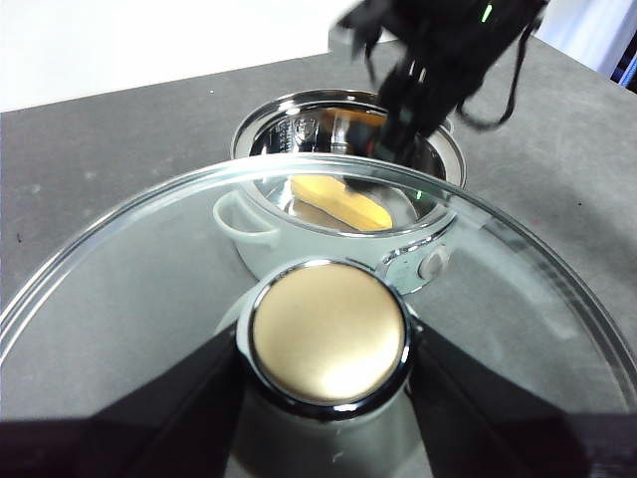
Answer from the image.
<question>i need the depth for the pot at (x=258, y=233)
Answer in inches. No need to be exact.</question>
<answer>15 inches or so.</answer>
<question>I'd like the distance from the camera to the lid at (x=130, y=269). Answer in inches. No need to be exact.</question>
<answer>Around 19 inches.</answer>
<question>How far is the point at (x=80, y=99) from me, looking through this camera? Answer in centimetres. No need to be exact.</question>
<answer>Somewhere near 73 centimetres.</answer>
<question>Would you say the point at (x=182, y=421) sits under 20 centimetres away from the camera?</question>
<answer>Yes.</answer>
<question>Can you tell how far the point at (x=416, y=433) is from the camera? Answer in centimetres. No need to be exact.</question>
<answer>Close to 12 centimetres.</answer>
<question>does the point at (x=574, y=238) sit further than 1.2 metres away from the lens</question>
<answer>No.</answer>
